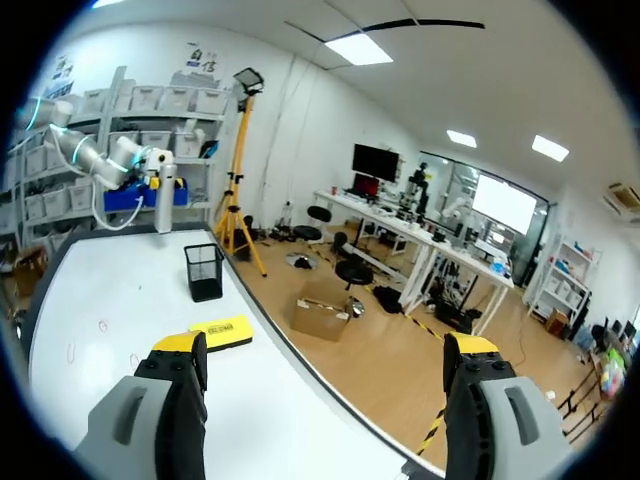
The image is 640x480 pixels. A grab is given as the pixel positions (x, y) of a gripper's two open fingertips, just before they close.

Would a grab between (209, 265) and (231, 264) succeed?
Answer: Yes

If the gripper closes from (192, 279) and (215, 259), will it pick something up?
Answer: No

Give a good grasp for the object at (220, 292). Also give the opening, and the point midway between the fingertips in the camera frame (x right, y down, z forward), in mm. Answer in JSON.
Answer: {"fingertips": [[184, 271], [224, 266]], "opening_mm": 90, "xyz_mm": [-249, 50, 383]}

